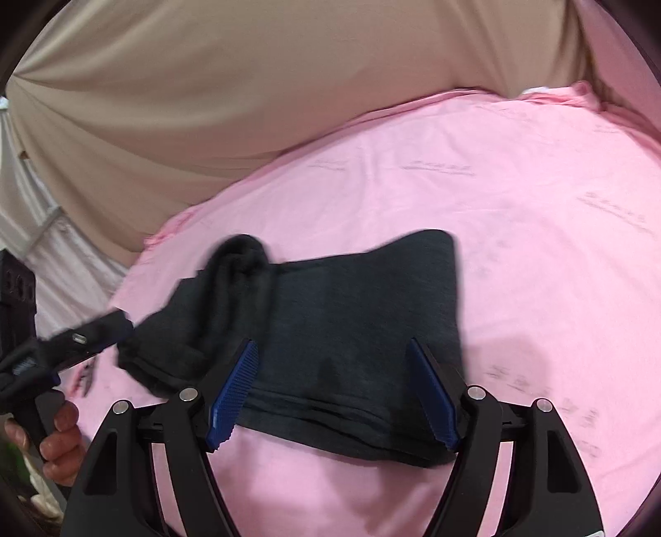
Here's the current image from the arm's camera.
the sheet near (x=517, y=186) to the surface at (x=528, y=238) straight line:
3.0 inches
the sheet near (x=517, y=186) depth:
7.8 inches
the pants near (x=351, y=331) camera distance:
7.4 inches
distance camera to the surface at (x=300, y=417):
6.3 inches
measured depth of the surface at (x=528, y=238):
6.4 inches
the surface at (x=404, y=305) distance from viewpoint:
6.9 inches
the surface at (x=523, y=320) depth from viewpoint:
5.1 inches
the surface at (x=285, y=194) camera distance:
17.1 inches
